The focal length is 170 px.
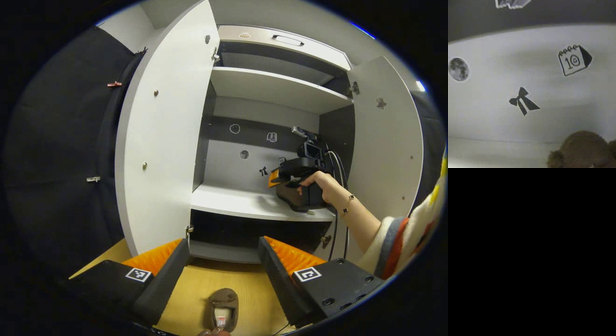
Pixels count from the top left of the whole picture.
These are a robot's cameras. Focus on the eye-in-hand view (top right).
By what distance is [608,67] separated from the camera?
200mm

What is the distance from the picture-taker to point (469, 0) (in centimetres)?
19.6

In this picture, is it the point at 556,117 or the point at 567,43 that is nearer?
the point at 567,43

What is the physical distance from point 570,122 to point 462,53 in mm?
196

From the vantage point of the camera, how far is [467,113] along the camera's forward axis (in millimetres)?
269

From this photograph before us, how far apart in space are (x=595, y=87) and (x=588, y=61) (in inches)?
1.61

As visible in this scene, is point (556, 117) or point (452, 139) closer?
point (556, 117)

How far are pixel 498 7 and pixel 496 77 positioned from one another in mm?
110

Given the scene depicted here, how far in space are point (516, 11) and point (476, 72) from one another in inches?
4.48

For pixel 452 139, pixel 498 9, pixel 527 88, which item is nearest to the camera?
pixel 498 9

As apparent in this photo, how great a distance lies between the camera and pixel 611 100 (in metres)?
0.22

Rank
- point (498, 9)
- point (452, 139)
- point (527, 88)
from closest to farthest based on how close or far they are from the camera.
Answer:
point (498, 9), point (527, 88), point (452, 139)

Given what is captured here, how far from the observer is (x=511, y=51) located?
0.21 m

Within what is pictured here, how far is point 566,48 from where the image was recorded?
7.96 inches

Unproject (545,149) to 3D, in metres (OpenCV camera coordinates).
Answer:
(0.022, 0.119, 0.251)

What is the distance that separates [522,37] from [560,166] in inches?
6.74

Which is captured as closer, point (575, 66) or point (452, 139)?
point (575, 66)

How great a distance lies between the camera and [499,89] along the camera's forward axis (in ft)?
0.79

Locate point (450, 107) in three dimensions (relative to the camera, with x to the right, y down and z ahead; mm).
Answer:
(-145, 43, 271)

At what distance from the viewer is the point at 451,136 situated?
1.000 ft

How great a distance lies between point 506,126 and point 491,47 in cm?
14.3

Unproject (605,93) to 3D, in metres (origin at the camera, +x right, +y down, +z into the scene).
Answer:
(0.100, 0.011, 0.213)

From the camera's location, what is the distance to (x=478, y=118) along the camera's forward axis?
268 mm
